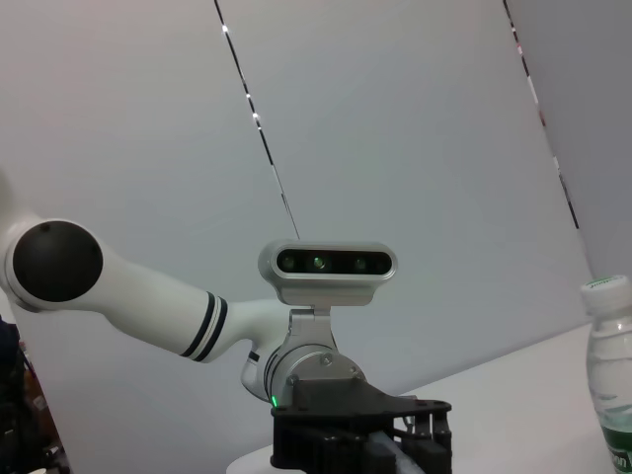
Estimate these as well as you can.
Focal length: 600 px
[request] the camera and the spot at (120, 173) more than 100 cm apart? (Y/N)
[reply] N
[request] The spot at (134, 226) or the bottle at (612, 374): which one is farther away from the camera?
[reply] spot at (134, 226)
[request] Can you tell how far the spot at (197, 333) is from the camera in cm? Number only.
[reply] 49.3
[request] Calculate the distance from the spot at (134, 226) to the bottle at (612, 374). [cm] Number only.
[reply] 61.2
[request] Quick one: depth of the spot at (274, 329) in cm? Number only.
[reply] 51.2
